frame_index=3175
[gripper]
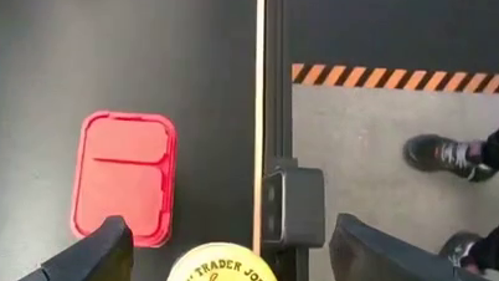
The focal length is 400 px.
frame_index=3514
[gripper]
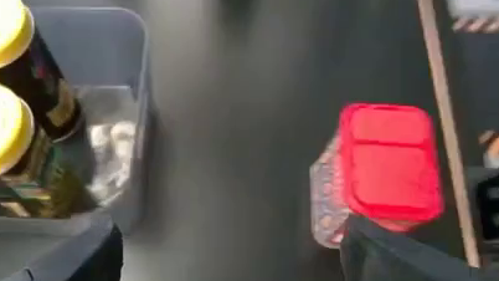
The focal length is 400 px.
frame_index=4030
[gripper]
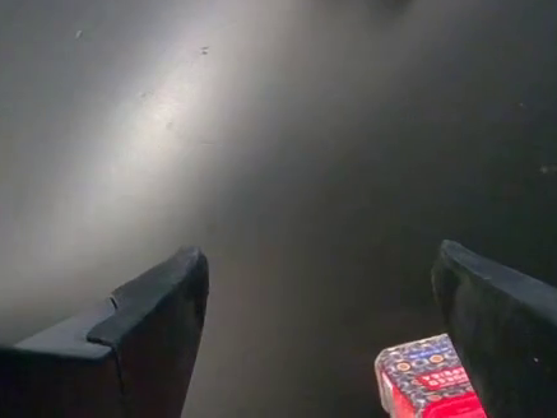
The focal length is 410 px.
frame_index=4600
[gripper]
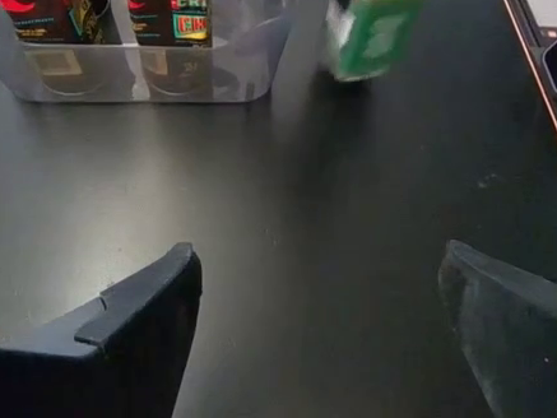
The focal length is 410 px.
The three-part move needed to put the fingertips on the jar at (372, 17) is 4.5 cm to the right, 7.1 cm up and 17.9 cm forward.
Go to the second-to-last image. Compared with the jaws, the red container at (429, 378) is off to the right.
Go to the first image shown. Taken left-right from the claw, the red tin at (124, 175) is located 4.3 cm to the left.
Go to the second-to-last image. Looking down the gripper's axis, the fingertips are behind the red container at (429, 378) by 8.7 cm.
